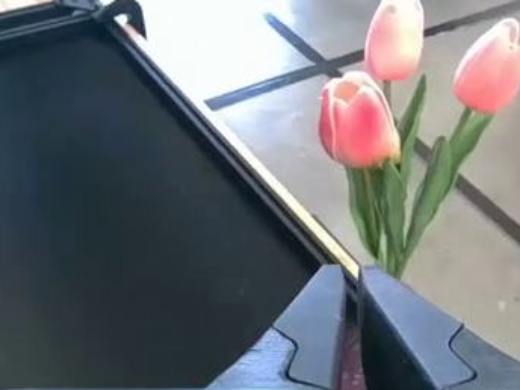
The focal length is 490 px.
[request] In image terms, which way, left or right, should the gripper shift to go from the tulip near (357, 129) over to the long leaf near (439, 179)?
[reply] right
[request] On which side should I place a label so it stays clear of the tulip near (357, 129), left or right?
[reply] left
